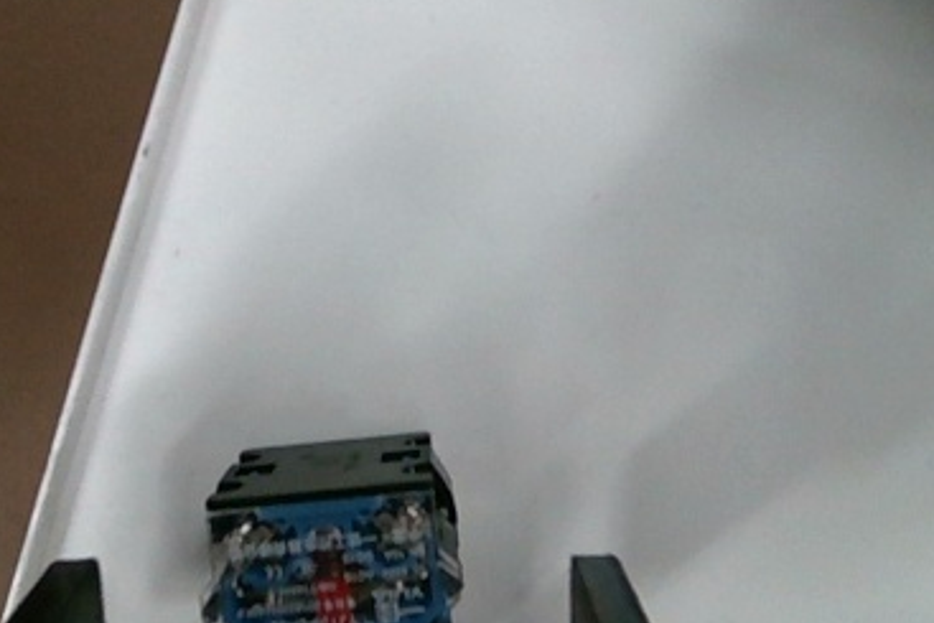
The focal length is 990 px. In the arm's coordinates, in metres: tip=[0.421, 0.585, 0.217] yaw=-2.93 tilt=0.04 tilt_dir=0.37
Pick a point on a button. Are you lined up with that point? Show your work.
Button: at (332, 578)
Going straight down, the gripper lands at: (335, 588)
Gap right in the image ≈ 0.002 m
Gap up in the image ≈ 0.014 m
Image right, in the arm's axes = (cos(yaw), sin(yaw)) = (cos(-2.93), sin(-2.93)) = (-0.978, -0.210)
Image up, in the arm's axes = (-sin(yaw), cos(yaw)) = (0.210, -0.978)
Move = gap right · image right + gap up · image up = 0.002 · (-0.978, -0.210) + 0.014 · (0.210, -0.978) = (0.001, -0.014) m
Target = tip + move = (0.421, 0.585) + (0.001, -0.014) = (0.422, 0.571) m
Distance to move = √(0.001² + (-0.014)²) = 0.014 m
Lined up (within 0.02 m)? 0.014 < 0.02, so yes
